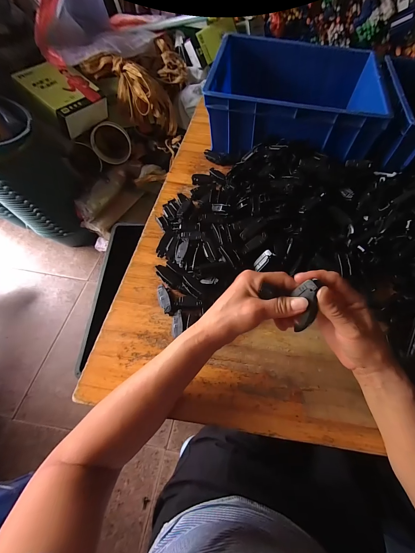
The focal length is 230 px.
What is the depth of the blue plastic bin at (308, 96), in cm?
50.8
